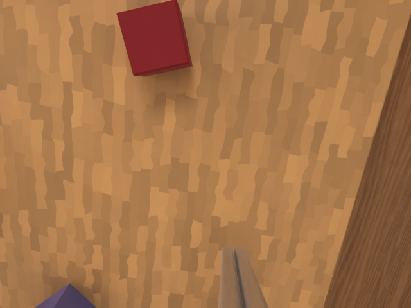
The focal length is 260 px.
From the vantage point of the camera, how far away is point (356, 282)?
4.194ft

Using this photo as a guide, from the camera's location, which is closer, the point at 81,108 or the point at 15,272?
the point at 81,108

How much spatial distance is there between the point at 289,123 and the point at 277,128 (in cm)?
1.1

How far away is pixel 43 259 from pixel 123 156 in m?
0.134

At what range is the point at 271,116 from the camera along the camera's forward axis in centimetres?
21.5

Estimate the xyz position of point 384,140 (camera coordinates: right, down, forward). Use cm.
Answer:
(73.7, -5.4, 108.5)

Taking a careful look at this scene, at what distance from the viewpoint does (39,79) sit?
20.7cm

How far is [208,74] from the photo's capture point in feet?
0.676

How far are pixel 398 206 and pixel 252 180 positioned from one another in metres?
1.261

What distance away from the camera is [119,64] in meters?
0.204

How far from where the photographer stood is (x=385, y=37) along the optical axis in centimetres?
19.9

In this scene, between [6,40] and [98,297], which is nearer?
[6,40]

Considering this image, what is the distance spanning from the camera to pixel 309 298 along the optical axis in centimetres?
26.6

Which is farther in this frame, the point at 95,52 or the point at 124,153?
the point at 124,153

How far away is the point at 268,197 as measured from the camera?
0.771ft

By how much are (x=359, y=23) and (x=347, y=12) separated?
13 mm

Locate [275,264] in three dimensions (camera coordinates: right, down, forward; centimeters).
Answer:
(6.8, 10.6, 25.4)
